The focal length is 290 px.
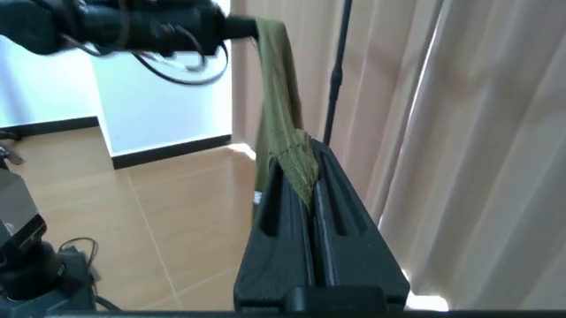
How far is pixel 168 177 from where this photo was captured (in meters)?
1.697

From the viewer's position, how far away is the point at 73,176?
1631mm

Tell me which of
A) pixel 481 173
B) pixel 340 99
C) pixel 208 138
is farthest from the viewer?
pixel 208 138

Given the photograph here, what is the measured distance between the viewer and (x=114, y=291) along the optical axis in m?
1.038

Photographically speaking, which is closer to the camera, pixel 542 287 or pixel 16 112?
pixel 542 287

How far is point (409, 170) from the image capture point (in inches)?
38.11

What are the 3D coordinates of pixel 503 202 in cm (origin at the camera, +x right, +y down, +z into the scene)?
(61.9, 11.6, 79.6)

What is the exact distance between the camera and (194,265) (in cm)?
116.3

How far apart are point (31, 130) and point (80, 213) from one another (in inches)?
42.50

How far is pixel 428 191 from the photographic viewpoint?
3.139 feet

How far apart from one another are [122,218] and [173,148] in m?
0.659

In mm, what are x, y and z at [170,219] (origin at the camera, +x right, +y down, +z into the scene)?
(-543, 284, 1392)

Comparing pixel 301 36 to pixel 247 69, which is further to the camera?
pixel 247 69

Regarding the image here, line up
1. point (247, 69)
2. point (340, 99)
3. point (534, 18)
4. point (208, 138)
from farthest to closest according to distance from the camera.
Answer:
point (208, 138) → point (247, 69) → point (340, 99) → point (534, 18)

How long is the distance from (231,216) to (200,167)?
52.2 centimetres

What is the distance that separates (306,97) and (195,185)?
0.836 metres

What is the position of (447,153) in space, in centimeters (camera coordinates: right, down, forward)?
(50.3, -2.4, 87.4)

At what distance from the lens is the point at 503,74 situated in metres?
0.700

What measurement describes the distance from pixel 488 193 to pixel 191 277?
1.048m

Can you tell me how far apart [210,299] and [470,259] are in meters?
0.892

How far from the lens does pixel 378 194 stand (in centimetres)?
110.8

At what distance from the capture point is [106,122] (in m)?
1.593

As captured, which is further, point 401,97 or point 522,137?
point 401,97
